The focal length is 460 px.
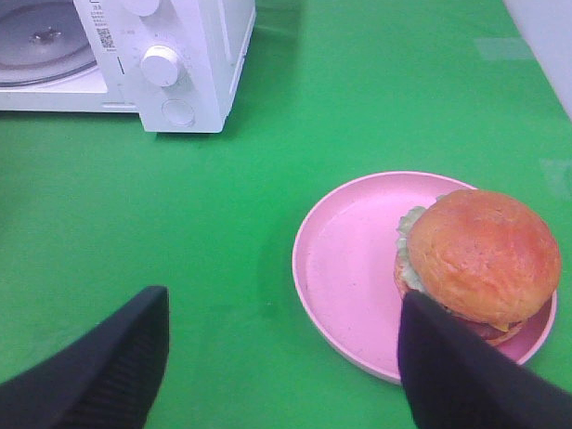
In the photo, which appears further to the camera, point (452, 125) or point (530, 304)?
point (452, 125)

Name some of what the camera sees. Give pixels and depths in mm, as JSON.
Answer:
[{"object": "pink plate", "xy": [348, 264], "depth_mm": 414}, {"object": "burger", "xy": [481, 253], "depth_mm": 307}]

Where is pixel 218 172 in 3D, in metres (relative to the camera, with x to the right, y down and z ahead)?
(-0.073, -0.046, 0.501)

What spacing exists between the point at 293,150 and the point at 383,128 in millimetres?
109

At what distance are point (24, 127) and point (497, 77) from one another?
1.931ft

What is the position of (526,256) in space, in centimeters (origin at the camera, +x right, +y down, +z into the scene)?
(15.6, 2.7, 30.4)

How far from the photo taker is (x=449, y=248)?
1.036 feet

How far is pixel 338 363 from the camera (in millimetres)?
361

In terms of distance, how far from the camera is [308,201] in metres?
0.468

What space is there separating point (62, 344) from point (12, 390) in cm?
34.9

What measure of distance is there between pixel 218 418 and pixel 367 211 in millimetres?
223

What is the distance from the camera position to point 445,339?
0.096m

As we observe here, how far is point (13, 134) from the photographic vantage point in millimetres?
558

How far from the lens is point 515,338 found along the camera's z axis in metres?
0.347

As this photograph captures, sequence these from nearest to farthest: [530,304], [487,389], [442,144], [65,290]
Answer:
[487,389] < [530,304] < [65,290] < [442,144]

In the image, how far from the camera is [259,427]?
335 millimetres

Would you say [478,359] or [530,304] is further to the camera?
[530,304]

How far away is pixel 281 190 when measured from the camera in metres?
0.479
